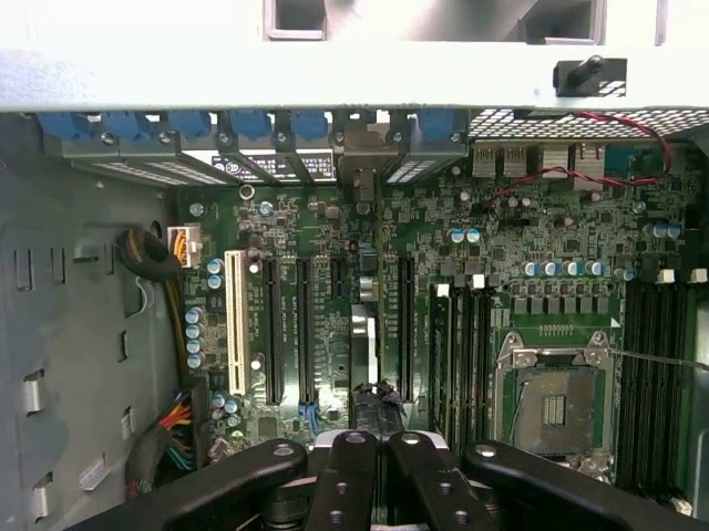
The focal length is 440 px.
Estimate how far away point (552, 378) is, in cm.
27.4
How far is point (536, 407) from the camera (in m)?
0.276
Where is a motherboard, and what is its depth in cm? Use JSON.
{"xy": [439, 290], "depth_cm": 24.9}
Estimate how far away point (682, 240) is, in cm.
27.0
